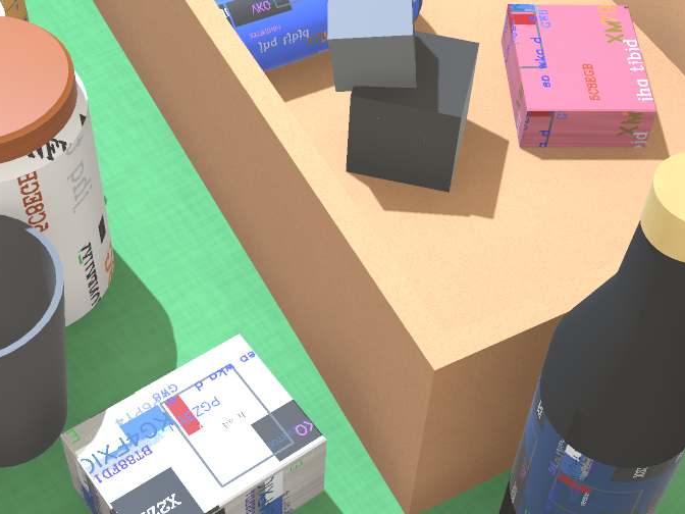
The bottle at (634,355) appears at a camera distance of 41cm.
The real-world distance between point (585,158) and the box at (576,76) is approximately 5cm.
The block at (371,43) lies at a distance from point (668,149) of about 20cm.
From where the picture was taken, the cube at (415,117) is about 63cm away.
